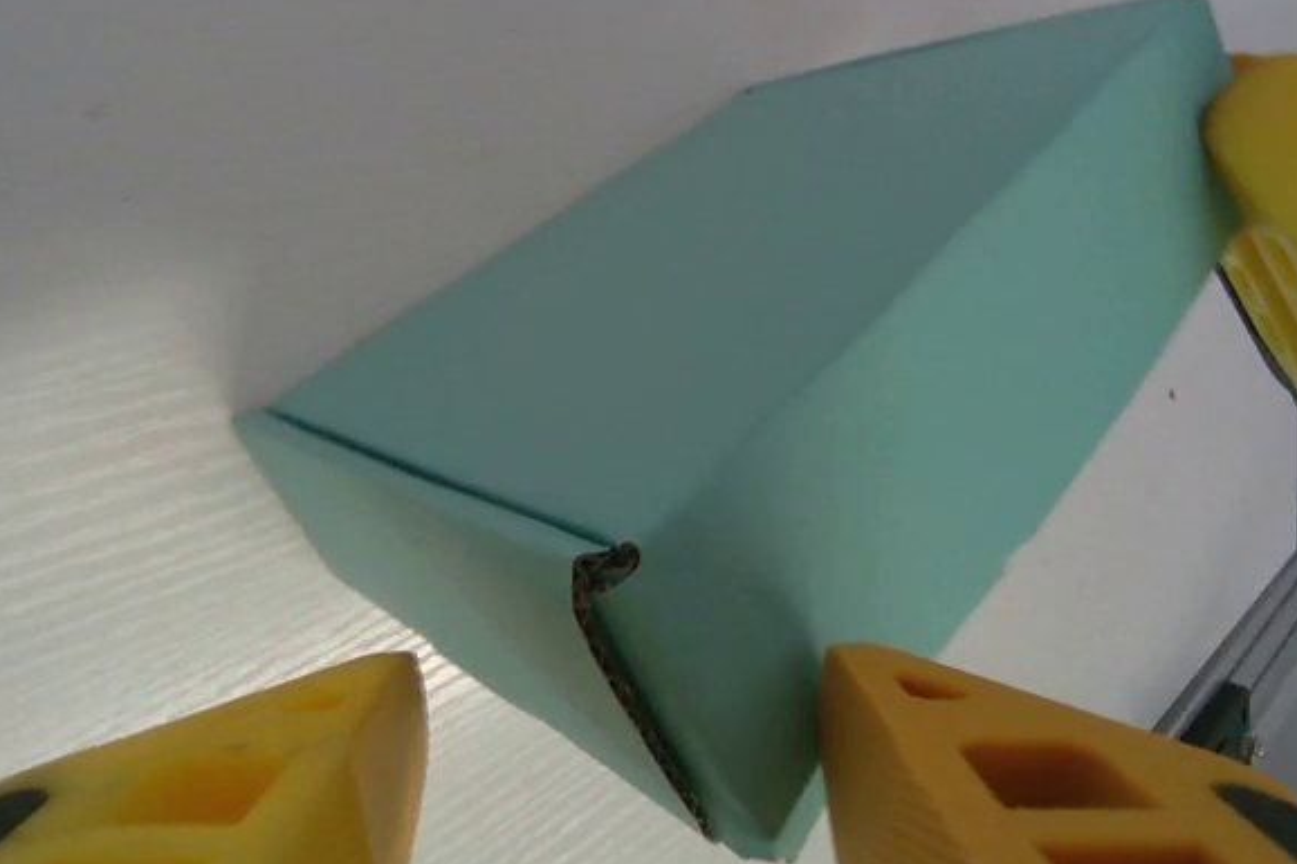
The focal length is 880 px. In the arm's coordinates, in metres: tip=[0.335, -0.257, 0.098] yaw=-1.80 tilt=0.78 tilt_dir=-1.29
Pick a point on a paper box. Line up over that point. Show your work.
Paper box: pixel (786, 351)
Spot straight below the gripper: (616, 696)
Gap right in the picture ≈ 0.021 m
Gap up in the picture ≈ 0.036 m
Picture right, in the arm's axes = (cos(yaw), sin(yaw)) = (cos(-1.80), sin(-1.80)) = (-0.227, -0.974)
Picture up, in the arm's axes = (-sin(yaw), cos(yaw)) = (0.974, -0.227)
Move = gap right × picture right + gap up × picture up = 0.021 × (-0.227, -0.974) + 0.036 × (0.974, -0.227) = (0.030, -0.029) m
Target = tip + move = (0.335, -0.257) + (0.030, -0.029) = (0.365, -0.286) m
Length of the move = √(0.030² + (-0.029)²) = 0.042 m
Lined up before the move (within 0.02 m)? 0.042 ≥ 0.02, so no
